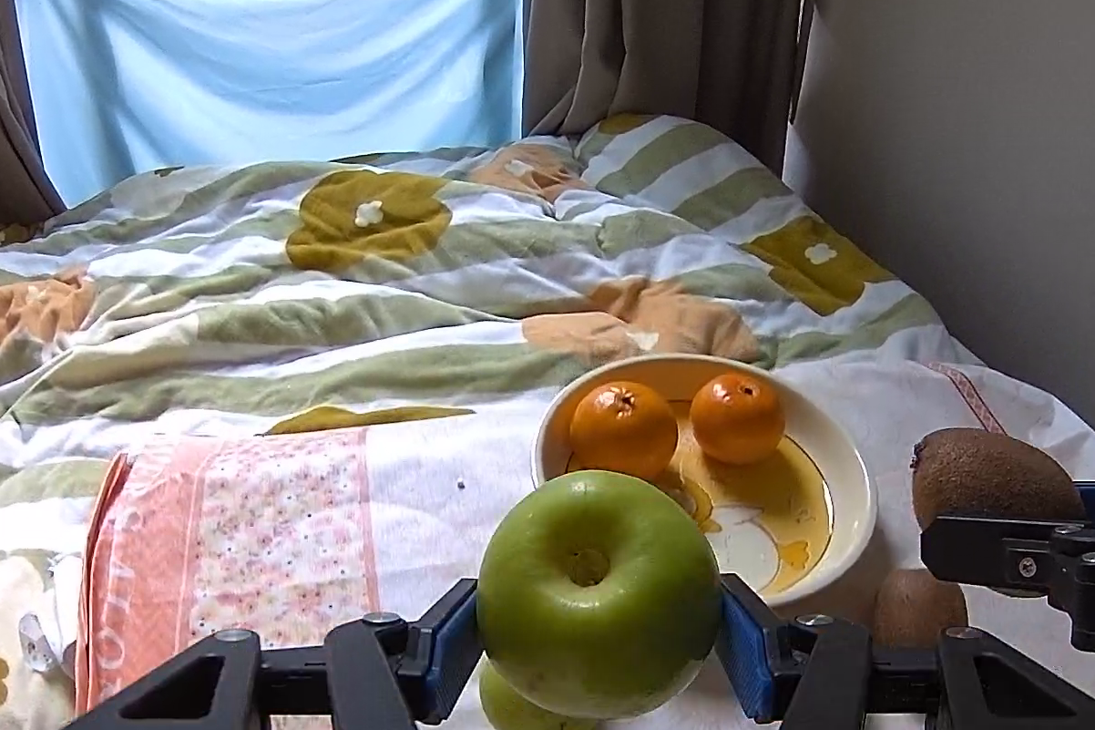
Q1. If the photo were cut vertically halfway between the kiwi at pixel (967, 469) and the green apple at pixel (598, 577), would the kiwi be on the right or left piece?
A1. right

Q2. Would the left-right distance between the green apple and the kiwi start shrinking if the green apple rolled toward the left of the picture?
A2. no

